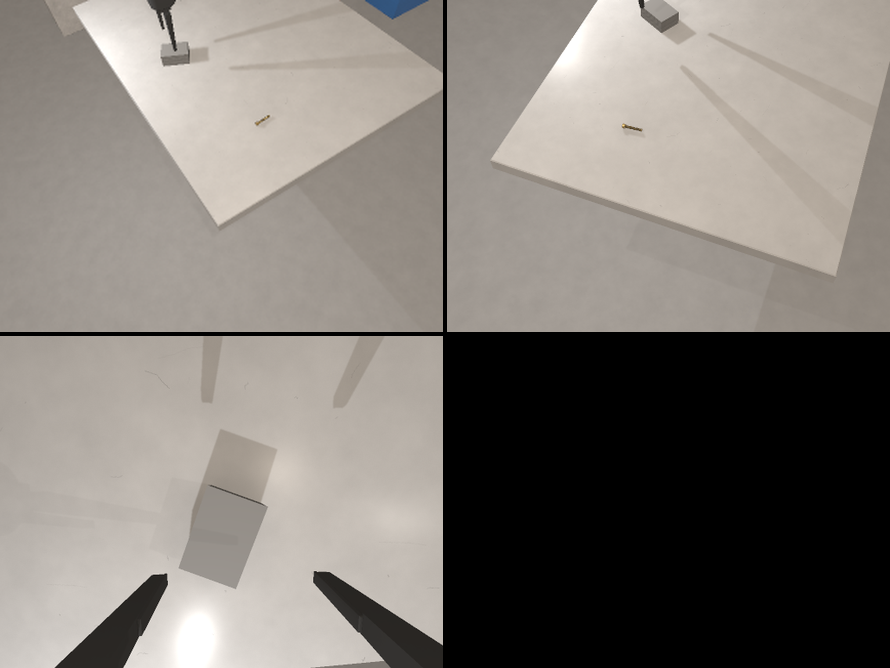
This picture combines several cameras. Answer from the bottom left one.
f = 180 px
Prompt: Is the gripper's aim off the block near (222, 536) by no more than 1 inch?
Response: Yes.

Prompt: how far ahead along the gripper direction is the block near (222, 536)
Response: Approximately 44 millimetres.

